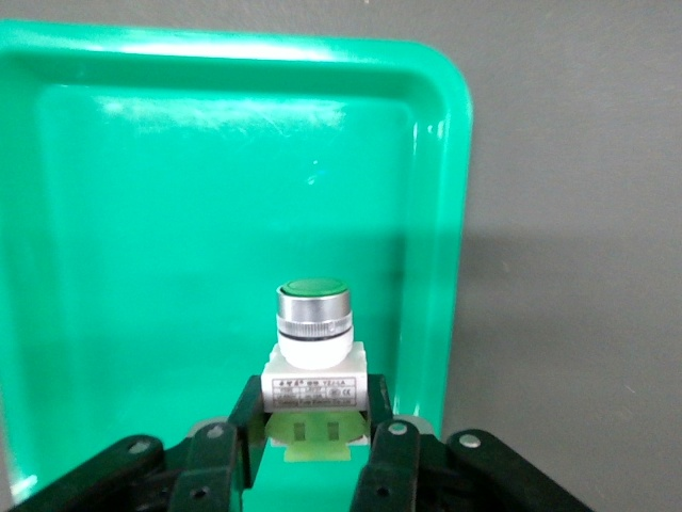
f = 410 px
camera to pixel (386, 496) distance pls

3.3 inches

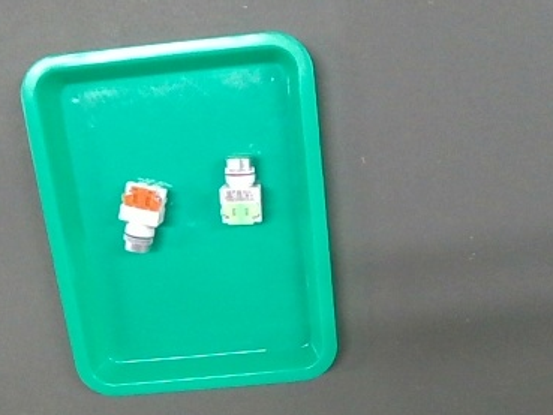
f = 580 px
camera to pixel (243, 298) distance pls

23.1 inches

